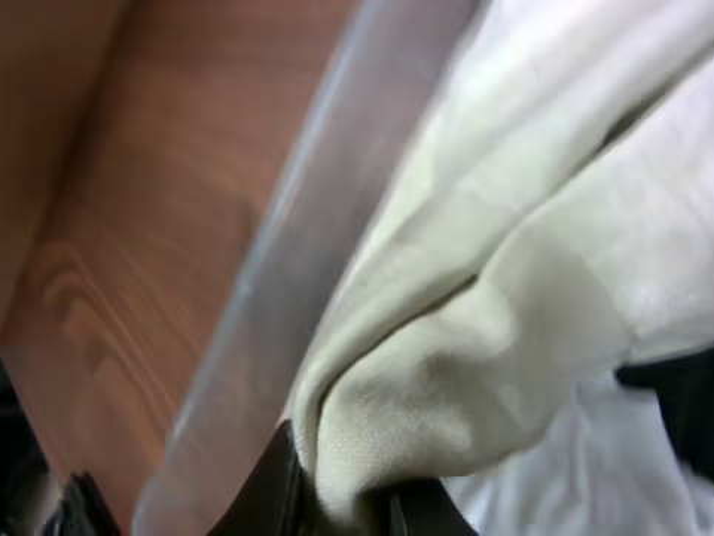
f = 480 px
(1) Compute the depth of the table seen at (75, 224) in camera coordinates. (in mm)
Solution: Around 678mm.
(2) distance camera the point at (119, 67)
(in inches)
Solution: The depth is 27.3in.
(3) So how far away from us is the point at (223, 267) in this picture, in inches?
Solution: It's 18.0in away.
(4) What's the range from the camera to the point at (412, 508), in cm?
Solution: Close to 6.1cm.
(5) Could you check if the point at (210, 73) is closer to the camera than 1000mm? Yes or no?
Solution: Yes.
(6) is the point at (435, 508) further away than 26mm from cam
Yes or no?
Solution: Yes.
